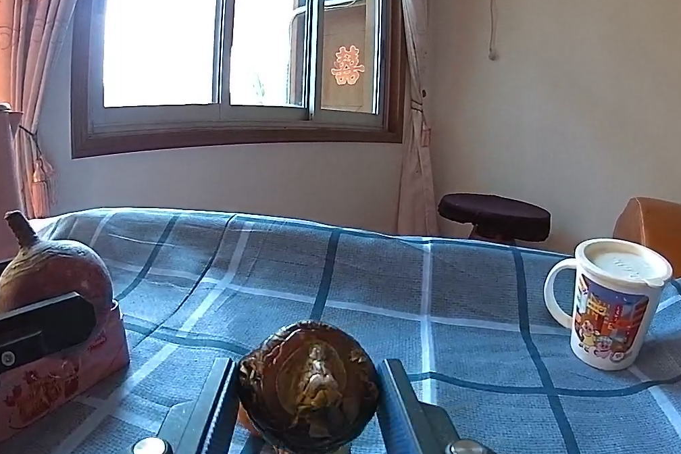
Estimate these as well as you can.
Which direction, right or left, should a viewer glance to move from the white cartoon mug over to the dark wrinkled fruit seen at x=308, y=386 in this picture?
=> left
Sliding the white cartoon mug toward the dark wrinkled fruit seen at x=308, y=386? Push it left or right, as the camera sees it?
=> left
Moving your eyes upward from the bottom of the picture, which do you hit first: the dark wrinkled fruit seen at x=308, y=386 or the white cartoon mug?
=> the dark wrinkled fruit
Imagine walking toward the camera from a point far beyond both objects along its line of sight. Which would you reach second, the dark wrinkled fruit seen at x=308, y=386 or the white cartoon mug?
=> the dark wrinkled fruit
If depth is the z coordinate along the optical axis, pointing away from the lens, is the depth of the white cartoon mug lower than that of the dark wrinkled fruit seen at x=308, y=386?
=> no
